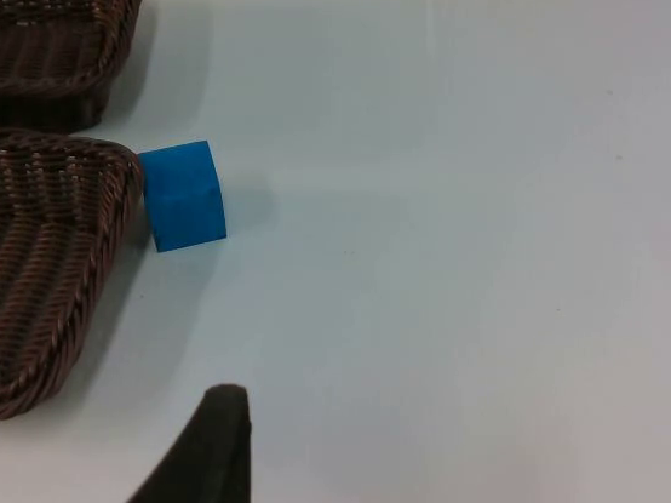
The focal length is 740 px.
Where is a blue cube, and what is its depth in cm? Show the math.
Pixel: (182, 193)
Edge pixels: (172, 146), (192, 244)
Size in the image = √((192 - 172)² + (244 - 146)²) = 100 px
Real size ≈ 6.7 cm
Distance from the camera = focal length · real size / size in the image = 740 · 6.7 / 100 = 49.6 cm
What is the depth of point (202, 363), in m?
0.445
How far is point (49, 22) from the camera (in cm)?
65.0
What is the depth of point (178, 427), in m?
0.418
